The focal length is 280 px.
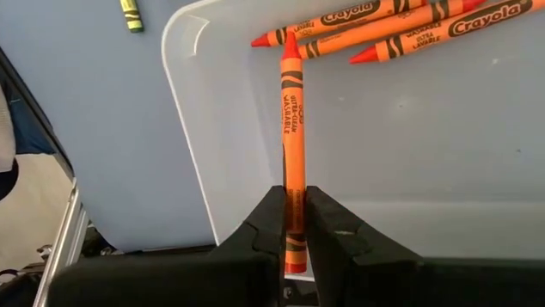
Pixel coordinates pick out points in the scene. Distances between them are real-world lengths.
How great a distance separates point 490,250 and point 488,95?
0.085 m

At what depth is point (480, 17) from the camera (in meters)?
0.120

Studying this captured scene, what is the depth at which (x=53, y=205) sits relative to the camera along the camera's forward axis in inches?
40.33

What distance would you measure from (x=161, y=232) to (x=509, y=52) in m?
0.296

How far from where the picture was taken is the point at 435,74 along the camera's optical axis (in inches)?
5.45

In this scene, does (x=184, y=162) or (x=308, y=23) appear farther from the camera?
(x=184, y=162)

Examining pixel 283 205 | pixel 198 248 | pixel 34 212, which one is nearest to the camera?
pixel 283 205

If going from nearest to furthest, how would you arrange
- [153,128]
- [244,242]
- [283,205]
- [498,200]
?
[244,242], [283,205], [498,200], [153,128]

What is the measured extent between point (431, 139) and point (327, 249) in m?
0.109

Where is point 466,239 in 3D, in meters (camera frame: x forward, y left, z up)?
(0.160, -0.112, -0.050)

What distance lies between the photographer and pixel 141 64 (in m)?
0.206

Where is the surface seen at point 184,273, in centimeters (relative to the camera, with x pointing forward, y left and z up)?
(3.4, 1.1, -1.5)

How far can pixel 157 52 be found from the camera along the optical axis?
196 millimetres

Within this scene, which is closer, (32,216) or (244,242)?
(244,242)

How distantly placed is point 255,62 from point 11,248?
1.546 m

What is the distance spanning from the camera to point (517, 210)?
0.485 ft

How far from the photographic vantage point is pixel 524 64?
12.4 cm

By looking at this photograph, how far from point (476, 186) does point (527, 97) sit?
5.0 cm

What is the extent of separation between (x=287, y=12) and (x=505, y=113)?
0.119 m

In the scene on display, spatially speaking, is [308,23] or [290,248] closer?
[290,248]

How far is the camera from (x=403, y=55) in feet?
0.459

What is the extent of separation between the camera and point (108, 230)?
311 millimetres

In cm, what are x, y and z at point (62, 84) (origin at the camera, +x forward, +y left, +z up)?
(24.7, 18.8, 6.2)
